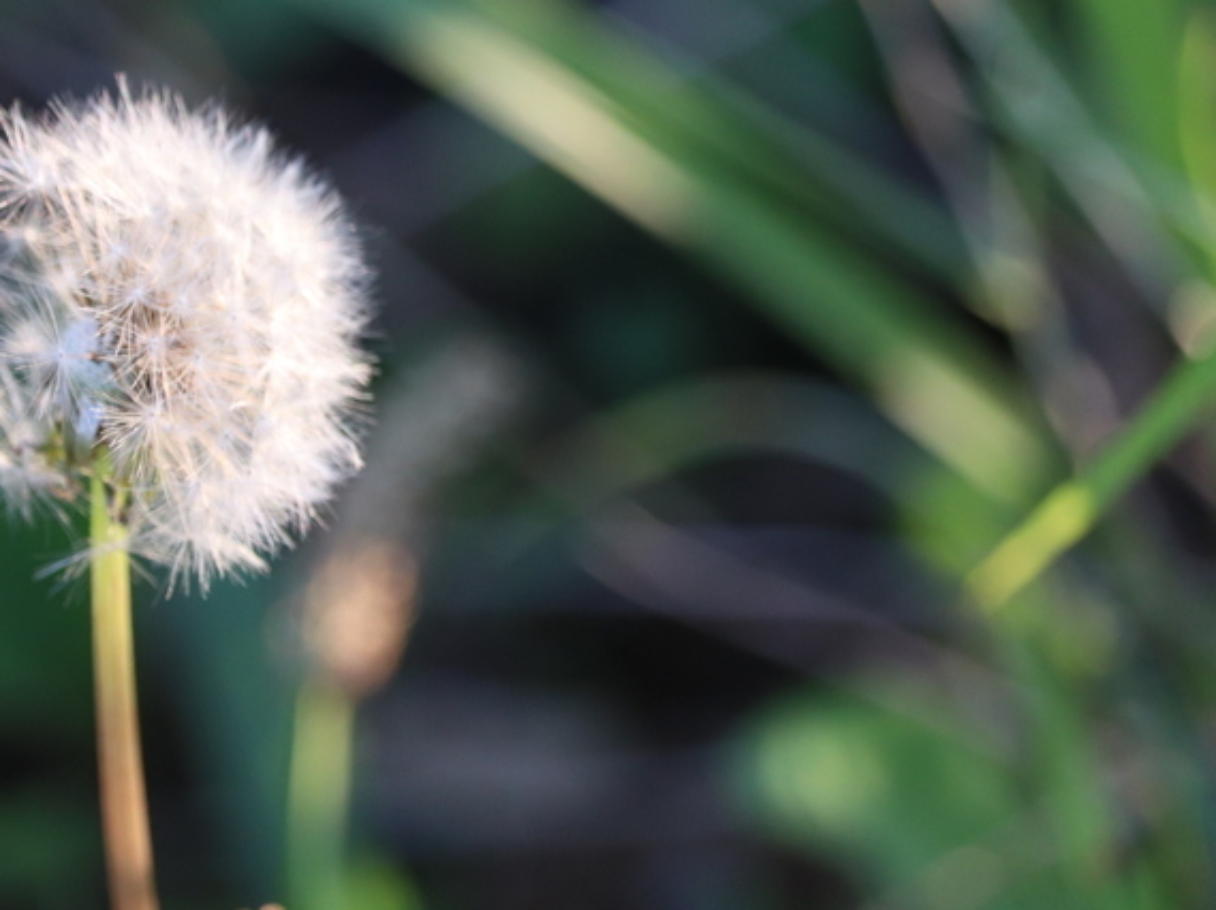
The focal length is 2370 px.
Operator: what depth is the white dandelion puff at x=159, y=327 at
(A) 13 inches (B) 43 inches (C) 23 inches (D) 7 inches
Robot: D
